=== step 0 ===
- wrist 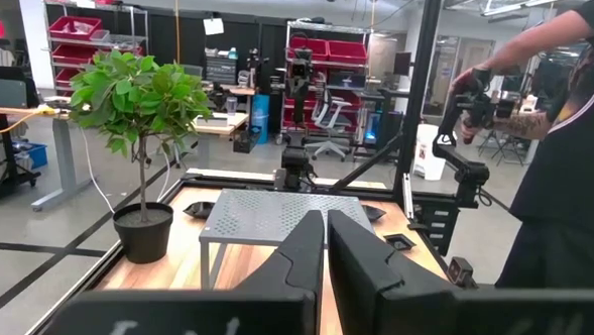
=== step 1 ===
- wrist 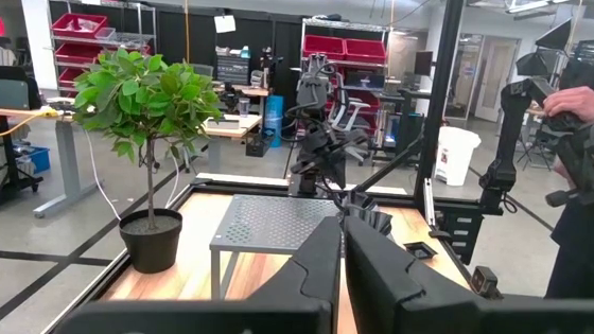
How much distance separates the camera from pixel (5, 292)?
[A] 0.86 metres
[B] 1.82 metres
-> B
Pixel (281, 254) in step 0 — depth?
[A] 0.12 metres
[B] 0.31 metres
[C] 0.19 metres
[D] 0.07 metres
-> D
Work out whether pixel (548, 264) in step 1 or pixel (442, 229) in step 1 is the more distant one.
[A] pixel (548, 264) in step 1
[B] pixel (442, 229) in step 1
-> A
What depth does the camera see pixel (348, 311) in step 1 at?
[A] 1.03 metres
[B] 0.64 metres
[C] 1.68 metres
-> B
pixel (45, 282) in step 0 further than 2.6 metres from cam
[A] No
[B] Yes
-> A
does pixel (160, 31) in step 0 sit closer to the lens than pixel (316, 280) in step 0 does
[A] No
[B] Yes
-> A
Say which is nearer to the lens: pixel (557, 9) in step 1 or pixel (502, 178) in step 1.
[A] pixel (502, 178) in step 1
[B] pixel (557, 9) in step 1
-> A
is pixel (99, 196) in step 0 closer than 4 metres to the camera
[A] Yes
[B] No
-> A
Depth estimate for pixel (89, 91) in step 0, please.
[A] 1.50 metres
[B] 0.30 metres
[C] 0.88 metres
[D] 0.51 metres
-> D
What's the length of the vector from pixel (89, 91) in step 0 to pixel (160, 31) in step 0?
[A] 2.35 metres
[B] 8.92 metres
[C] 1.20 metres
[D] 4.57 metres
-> D
